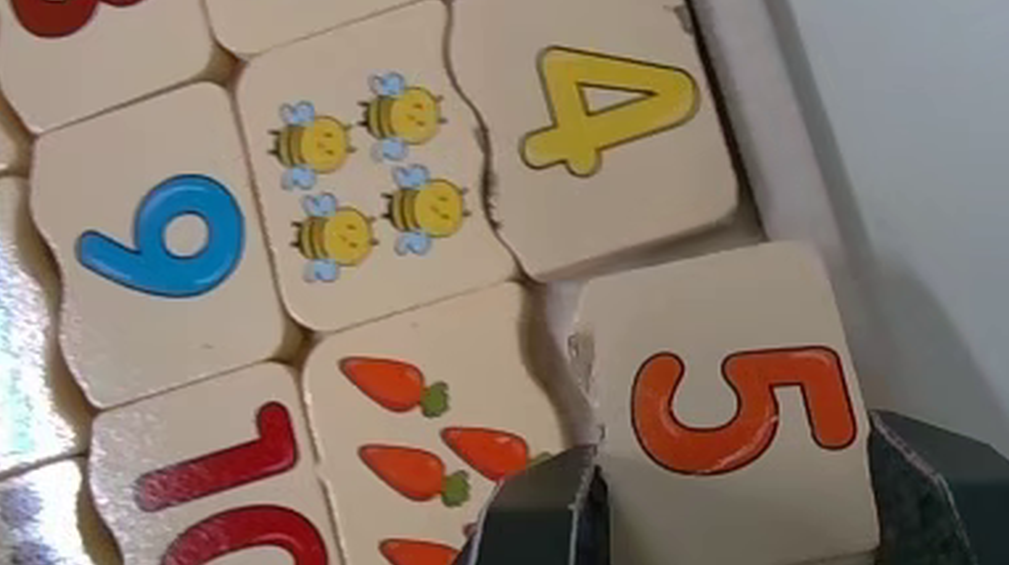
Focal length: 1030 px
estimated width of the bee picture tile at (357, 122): 0.027 metres
